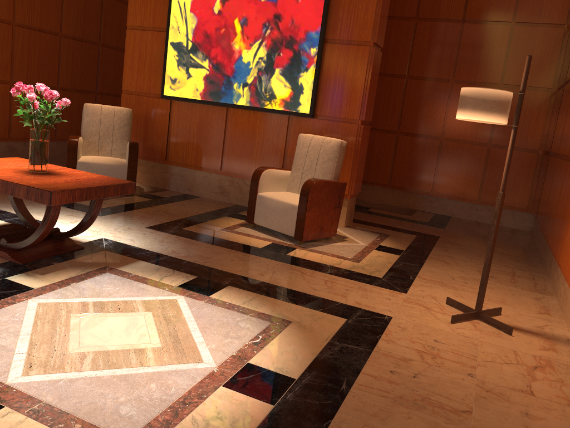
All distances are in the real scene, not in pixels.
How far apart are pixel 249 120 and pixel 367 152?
2385 millimetres

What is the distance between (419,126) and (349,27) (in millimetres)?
2430

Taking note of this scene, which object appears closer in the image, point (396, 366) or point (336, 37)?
point (396, 366)

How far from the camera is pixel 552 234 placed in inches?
171

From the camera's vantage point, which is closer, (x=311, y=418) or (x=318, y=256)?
(x=311, y=418)

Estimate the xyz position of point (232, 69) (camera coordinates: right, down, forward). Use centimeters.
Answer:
(-59, -142, 563)

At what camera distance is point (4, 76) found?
678cm

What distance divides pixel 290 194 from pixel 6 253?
95.4 inches

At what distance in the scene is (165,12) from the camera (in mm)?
5983

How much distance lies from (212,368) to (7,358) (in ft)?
2.78

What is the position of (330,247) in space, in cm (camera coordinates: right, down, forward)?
(42, 48, 448)

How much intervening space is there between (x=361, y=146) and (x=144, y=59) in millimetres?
2967

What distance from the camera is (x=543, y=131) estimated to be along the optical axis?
6.46 metres

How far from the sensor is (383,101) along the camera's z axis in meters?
7.23

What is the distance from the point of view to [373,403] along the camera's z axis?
2.06m

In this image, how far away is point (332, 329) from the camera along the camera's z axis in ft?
9.00

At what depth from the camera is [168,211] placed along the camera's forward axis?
5076 mm

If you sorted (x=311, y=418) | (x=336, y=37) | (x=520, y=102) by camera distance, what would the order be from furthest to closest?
1. (x=336, y=37)
2. (x=520, y=102)
3. (x=311, y=418)

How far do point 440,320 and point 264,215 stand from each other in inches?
81.6

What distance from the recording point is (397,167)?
7241 millimetres

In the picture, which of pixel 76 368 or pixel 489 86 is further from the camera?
pixel 489 86

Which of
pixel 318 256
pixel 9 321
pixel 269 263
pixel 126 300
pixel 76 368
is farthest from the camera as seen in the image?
pixel 318 256

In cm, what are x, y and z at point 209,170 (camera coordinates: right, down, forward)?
(-92, -29, 598)
